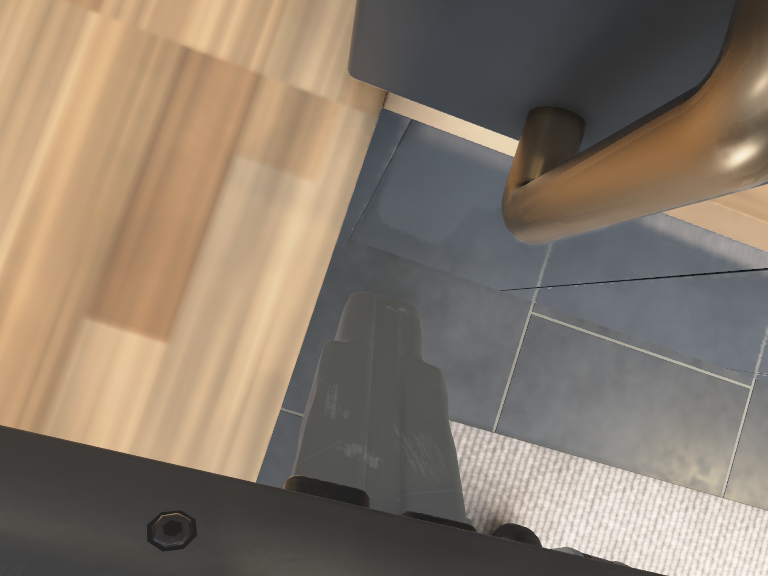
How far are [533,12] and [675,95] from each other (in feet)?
0.188

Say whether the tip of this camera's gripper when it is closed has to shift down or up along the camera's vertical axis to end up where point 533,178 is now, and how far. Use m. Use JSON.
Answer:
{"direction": "up", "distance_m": 0.053}

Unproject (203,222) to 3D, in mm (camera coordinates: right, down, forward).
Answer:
(-86, -31, 261)

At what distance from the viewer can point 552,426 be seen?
1225 mm

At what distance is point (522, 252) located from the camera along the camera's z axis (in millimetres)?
663

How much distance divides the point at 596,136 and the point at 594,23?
0.074 m

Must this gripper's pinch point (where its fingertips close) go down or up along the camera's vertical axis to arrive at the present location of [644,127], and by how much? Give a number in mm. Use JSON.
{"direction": "up", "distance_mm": 47}

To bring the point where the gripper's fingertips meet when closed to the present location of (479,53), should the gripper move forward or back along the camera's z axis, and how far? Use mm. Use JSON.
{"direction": "forward", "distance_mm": 39}

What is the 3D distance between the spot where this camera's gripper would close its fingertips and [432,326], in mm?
1054

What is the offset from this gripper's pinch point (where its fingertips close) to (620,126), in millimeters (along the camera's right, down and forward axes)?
(93, -73, 57)

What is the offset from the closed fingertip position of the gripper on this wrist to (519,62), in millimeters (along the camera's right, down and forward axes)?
(49, -89, 36)

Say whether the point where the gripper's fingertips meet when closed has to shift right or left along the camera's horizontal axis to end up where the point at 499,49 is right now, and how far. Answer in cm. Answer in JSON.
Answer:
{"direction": "right", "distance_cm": 4.1}

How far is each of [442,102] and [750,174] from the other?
0.154 metres

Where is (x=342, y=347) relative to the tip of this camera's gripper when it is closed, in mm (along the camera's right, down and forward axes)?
(-7, 2, -35)

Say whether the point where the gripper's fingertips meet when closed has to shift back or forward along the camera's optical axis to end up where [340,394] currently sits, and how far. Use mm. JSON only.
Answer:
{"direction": "back", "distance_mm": 49}

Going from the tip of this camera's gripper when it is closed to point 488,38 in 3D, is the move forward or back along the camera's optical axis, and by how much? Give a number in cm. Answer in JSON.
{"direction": "forward", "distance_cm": 2.8}

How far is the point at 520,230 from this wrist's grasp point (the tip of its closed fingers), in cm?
7.8

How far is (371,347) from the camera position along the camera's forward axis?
4.76 inches

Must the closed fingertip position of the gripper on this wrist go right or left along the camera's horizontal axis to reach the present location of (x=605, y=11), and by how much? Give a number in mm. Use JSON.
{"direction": "right", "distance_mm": 63}

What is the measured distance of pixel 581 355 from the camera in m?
1.239
